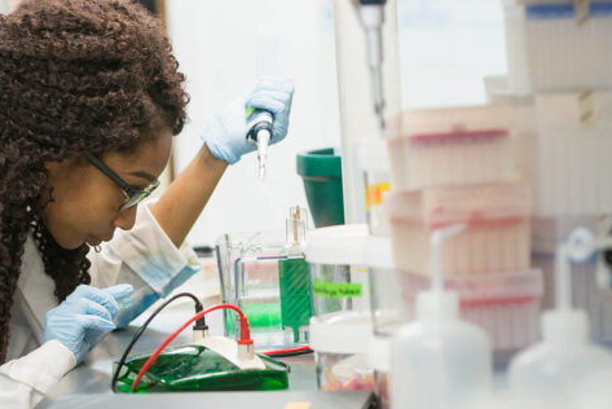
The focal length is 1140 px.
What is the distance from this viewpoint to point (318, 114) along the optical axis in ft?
9.02

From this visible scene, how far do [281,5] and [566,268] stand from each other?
2.10 metres

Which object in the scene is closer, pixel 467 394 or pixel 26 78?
pixel 467 394

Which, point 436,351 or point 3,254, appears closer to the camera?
point 436,351

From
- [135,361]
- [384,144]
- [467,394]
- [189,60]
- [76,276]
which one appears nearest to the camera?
[467,394]

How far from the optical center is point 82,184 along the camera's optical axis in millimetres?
1573

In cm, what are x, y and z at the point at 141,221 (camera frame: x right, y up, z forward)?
(-28, -3, 192)

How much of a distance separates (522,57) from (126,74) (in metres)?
0.72

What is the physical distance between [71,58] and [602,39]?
772 mm

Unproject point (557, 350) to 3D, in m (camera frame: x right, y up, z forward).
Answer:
(0.17, -0.10, 0.75)

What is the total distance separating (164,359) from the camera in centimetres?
133

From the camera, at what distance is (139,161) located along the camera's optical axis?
5.14 feet

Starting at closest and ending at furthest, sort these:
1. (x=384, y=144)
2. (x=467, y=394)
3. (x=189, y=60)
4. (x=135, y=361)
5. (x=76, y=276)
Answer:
(x=467, y=394) < (x=384, y=144) < (x=135, y=361) < (x=76, y=276) < (x=189, y=60)

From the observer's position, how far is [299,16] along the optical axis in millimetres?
2829

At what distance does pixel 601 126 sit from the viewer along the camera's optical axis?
894 mm

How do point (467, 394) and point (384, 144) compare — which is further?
point (384, 144)

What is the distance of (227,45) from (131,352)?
1408 mm

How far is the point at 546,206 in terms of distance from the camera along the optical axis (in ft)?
2.90

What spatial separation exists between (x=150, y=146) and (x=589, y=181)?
0.82 meters

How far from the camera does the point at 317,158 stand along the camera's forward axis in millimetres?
1681

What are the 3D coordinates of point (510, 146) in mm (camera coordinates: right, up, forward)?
(157, 44, 880)

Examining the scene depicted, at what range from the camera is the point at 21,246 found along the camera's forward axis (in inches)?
61.8

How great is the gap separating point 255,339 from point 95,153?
358mm
